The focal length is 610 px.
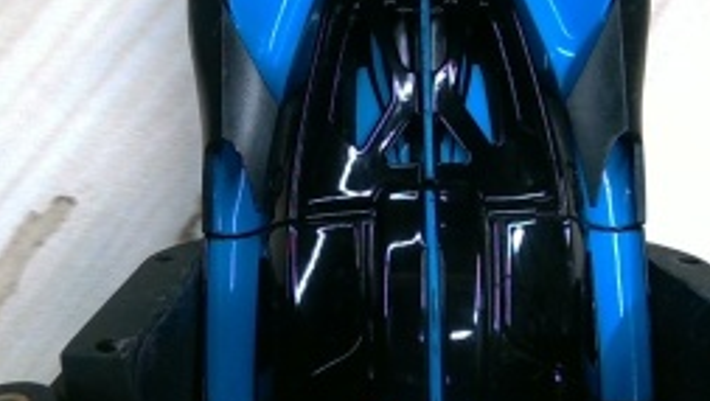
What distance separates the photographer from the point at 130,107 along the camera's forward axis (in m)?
0.12

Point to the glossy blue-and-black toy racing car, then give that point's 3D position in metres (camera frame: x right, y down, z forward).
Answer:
(422, 250), at (0.008, 0.006, 0.072)

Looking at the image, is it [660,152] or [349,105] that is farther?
[660,152]

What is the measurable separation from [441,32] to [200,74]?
3.2 centimetres

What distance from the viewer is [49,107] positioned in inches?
4.56

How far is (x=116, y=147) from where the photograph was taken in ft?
0.37

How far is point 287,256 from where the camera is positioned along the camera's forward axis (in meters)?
0.07

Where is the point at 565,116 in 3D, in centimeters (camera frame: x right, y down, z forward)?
(2.6, -1.1, 7.7)

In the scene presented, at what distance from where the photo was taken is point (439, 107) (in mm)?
77

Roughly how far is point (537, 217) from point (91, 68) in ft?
0.29

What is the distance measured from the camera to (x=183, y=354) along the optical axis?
2.81 inches

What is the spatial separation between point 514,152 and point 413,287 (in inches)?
0.85

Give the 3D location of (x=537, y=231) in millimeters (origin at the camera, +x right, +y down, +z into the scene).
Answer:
(22, 4, 74)

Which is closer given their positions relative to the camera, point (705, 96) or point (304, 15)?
point (304, 15)

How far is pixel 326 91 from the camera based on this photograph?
0.258ft

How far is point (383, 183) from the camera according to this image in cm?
7.5

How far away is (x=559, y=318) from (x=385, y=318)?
2.2 centimetres
